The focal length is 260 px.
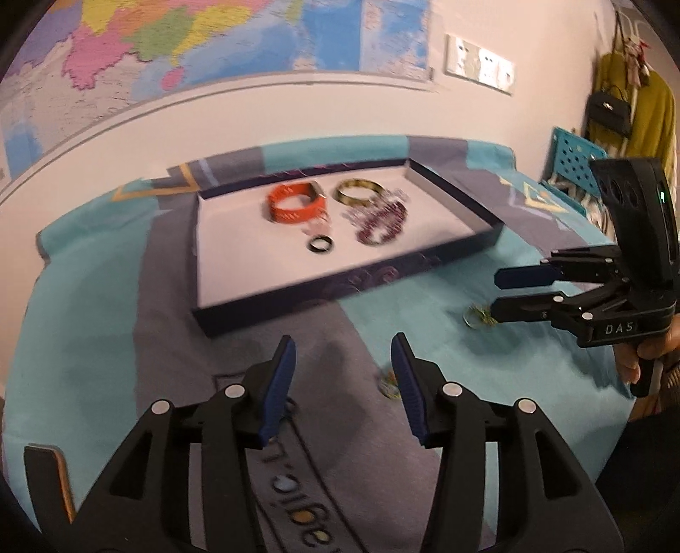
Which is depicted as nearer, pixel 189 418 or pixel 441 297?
pixel 189 418

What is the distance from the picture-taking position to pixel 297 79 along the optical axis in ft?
0.968

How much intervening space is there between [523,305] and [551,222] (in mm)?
302

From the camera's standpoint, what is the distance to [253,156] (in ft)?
1.083

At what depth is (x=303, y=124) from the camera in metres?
0.347

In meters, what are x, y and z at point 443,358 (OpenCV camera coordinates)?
(0.068, 0.057, 0.162)

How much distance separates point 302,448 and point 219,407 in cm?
7.7

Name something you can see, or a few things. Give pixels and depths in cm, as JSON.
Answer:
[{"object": "tray", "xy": [272, 306], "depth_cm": 16.8}]

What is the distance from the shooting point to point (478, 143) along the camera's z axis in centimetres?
48.6

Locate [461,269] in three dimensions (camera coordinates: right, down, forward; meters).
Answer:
(0.111, -0.004, 0.227)

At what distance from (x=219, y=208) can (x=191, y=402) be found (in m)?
0.223

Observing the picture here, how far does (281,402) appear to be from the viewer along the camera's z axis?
0.088 metres

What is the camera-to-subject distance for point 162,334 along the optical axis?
0.160 meters

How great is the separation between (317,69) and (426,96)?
8.45 inches

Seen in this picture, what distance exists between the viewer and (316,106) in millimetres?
335

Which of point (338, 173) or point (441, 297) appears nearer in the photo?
point (441, 297)

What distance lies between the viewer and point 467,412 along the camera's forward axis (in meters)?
0.063

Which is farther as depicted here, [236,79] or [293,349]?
[236,79]
